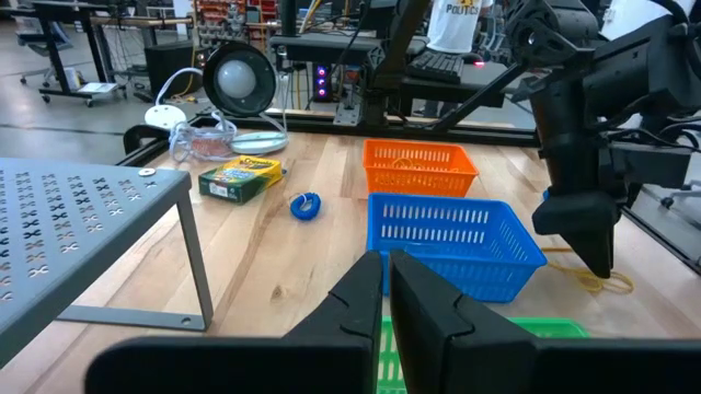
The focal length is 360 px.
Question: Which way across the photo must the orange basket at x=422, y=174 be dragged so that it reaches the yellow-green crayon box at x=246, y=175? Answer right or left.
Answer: left

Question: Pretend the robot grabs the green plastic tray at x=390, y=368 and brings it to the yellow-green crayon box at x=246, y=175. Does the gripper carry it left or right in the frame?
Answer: left

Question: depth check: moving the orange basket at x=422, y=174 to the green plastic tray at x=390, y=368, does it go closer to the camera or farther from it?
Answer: closer

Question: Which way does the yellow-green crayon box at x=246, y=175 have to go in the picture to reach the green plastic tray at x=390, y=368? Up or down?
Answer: down

